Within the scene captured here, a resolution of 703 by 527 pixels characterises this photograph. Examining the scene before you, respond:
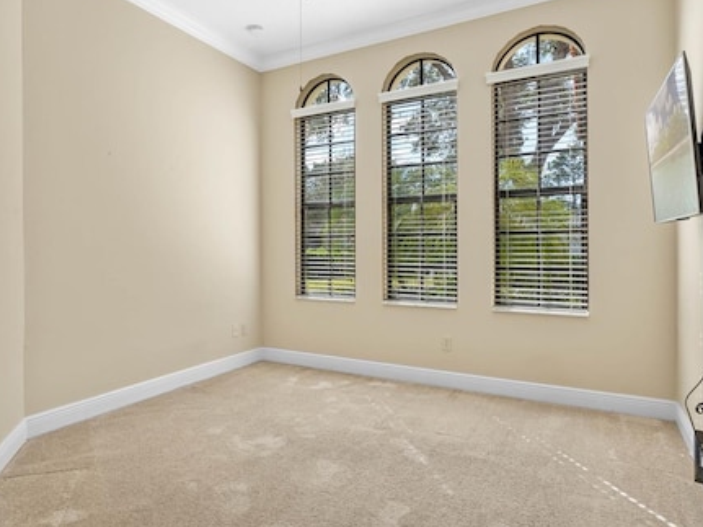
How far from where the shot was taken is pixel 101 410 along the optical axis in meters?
3.48

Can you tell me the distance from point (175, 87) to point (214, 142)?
25.3 inches

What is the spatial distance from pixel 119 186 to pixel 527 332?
3322 mm

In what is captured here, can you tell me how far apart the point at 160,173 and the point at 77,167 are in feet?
2.61

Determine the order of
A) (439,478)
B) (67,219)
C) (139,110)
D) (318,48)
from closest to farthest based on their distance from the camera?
(439,478) < (67,219) < (139,110) < (318,48)

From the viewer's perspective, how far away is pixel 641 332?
3878 mm

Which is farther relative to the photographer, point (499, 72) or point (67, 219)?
point (499, 72)

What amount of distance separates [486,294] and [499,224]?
1.90 feet

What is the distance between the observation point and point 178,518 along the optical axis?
217 cm

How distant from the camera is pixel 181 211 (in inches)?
167

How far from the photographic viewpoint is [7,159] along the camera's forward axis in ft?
8.71

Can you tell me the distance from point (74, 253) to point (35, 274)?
32 centimetres

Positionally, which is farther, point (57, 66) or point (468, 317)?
point (468, 317)

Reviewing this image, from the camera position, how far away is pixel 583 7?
157 inches

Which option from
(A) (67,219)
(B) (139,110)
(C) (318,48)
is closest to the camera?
(A) (67,219)

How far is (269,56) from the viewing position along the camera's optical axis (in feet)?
17.0

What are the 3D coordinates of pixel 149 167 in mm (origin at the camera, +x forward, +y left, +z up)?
(3882, 1607, 765)

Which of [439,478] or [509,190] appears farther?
[509,190]

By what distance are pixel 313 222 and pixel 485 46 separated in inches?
86.3

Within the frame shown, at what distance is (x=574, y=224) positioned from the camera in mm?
4104

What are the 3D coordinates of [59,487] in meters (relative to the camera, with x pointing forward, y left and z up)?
(2.40, 1.45, -1.11)

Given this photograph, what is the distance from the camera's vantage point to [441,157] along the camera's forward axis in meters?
4.56

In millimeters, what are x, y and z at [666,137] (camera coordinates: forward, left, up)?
(2642, -1488, 605)
